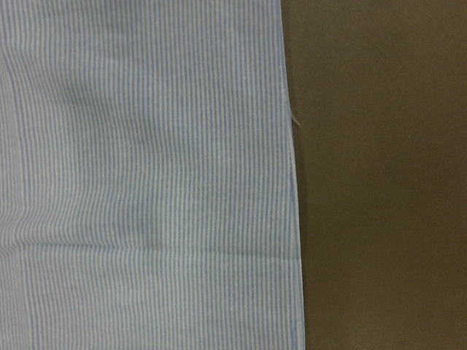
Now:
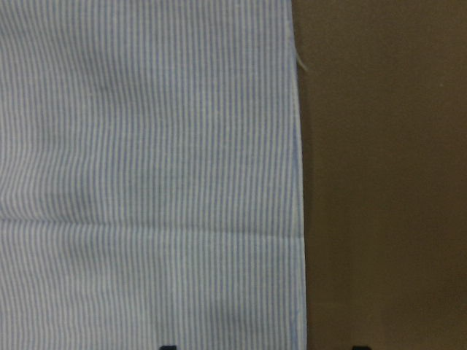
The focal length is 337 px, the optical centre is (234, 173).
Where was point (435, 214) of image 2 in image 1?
[409, 240]
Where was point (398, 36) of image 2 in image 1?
[372, 98]
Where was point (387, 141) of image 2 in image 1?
[367, 181]
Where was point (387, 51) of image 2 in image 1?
[364, 110]
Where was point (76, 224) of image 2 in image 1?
[117, 248]
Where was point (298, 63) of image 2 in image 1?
[293, 121]
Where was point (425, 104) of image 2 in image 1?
[396, 151]
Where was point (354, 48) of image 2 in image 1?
[337, 108]
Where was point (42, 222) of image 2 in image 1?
[91, 246]
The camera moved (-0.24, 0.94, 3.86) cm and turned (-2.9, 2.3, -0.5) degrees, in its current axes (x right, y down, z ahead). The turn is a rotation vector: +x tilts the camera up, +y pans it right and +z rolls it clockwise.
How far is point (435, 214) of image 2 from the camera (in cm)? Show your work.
Same point in image 1: (409, 240)
Lens distortion: small
Corrected for the turn = (409, 240) rotated by (2.9, -2.3, 0.5) degrees = (390, 223)
Shift in x = 390 − 435 = -45 px
Pixels from centre = 390 − 234 = 156 px
Depth = (focal length × move right − pixels from centre × move ahead) / shift = (337 × (-0.24) − 156 × 3.86) / (-45) = (-80.88 − 602.16) / (-45) = -683.04 / (-45) = 15.2 cm
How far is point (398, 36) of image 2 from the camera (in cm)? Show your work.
Same point in image 1: (372, 98)
Lens distortion: small
Corrected for the turn = (372, 98) rotated by (2.9, -2.3, 0.5) degrees = (359, 82)
Shift in y = 82 − 36 = 46 px
Pixels from centre = 82 − 173 = -91 px
Depth = (focal length × move down − pixels from centre × move ahead) / shift = (337 × 0.94 − (-91) × 3.86) / 46 = (316.78 − (-351.26)) / 46 = 668.04 / 46 = 14.5 cm
